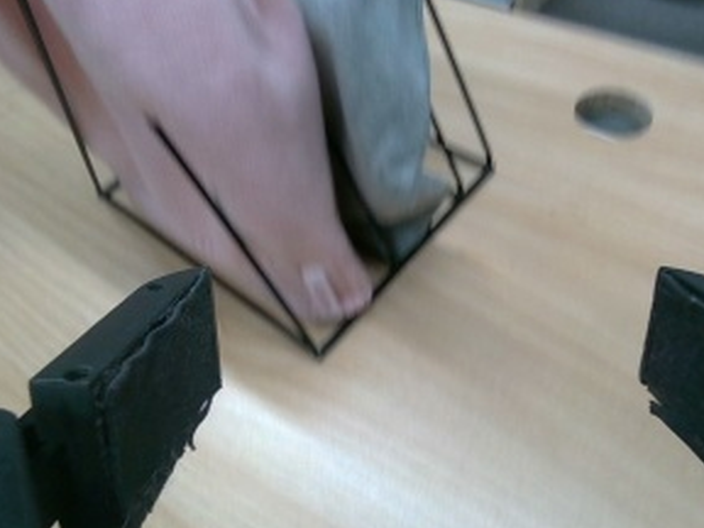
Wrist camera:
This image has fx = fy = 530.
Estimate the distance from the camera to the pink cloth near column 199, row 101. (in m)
0.173 m.
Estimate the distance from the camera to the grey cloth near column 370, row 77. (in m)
0.187 m.
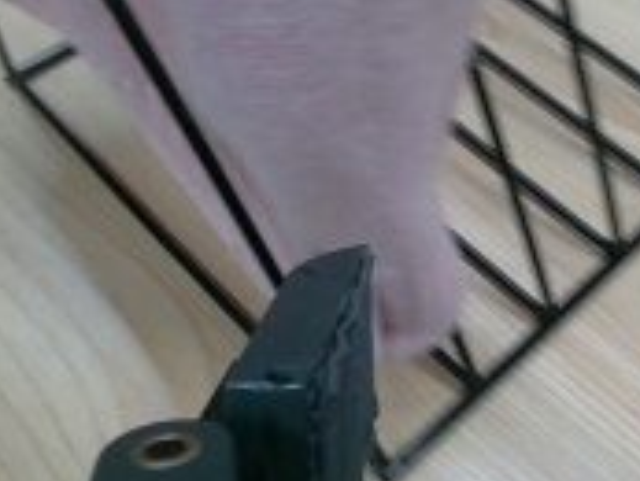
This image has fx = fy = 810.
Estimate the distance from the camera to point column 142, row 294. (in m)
0.243 m.
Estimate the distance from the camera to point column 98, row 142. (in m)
0.276 m.
